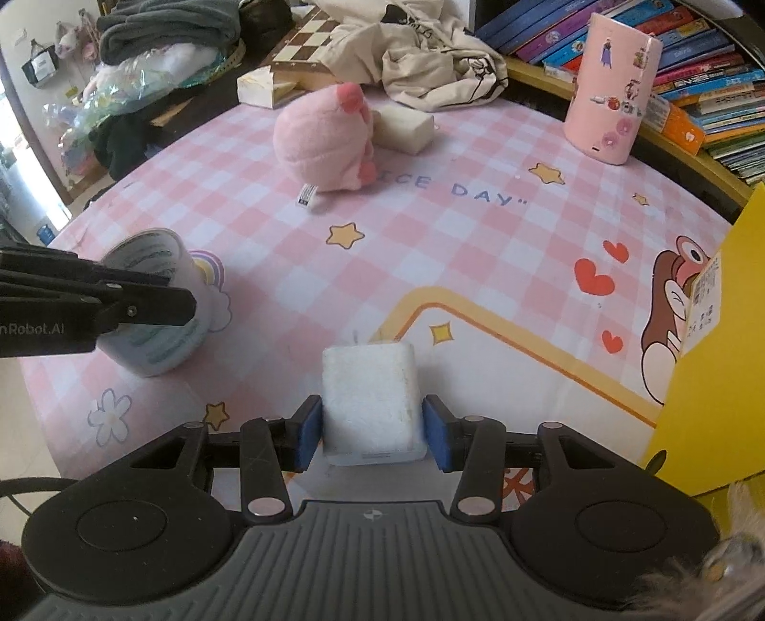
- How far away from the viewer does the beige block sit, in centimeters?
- 28.1 centimeters
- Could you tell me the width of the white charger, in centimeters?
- 3.7 centimeters
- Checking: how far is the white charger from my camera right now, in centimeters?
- 13.2 centimeters
